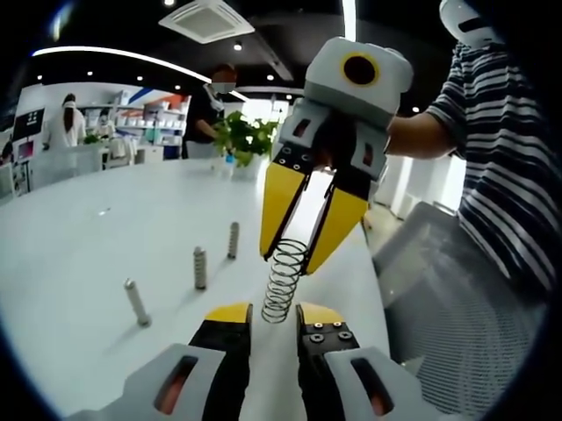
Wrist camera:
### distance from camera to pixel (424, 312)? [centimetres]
I'd say 17.2 cm.

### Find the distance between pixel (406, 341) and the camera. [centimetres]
Somewhere near 15.7 cm.

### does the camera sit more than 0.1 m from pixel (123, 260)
Yes.

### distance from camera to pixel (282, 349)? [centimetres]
Somewhere near 14.8 cm.

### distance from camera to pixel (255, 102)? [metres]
Looks like 4.806 m.

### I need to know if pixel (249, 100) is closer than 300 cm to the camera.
No.

